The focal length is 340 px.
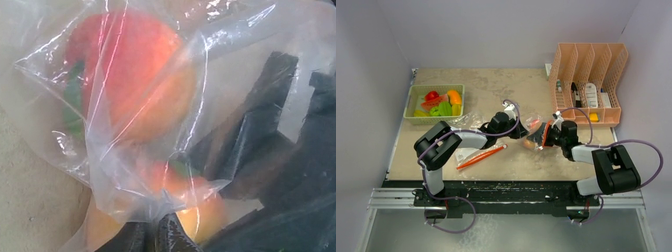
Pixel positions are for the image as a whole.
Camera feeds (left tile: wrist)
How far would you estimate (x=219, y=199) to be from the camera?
0.472 ft

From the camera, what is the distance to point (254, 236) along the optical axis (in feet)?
0.448

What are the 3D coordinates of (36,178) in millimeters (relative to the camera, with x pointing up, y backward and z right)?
(-28, -180, -70)

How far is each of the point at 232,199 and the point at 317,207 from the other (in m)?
0.034

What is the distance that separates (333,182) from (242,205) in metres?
0.037

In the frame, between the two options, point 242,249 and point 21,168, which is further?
point 21,168

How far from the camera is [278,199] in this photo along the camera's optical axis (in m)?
0.138

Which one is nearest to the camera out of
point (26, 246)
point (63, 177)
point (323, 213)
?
point (323, 213)

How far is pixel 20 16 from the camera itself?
0.188 m

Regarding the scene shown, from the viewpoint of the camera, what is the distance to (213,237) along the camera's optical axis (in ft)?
0.459

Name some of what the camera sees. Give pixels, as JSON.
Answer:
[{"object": "red-peach fake fruit", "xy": [138, 71]}]

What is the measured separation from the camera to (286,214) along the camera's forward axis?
134 millimetres

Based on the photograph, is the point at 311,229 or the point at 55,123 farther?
the point at 55,123

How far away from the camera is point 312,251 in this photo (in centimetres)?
13.4

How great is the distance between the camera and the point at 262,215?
5.41 inches

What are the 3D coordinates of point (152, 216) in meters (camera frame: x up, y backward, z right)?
(-0.036, -0.133, -0.006)

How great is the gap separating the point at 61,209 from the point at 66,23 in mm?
106

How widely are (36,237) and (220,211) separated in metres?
0.099
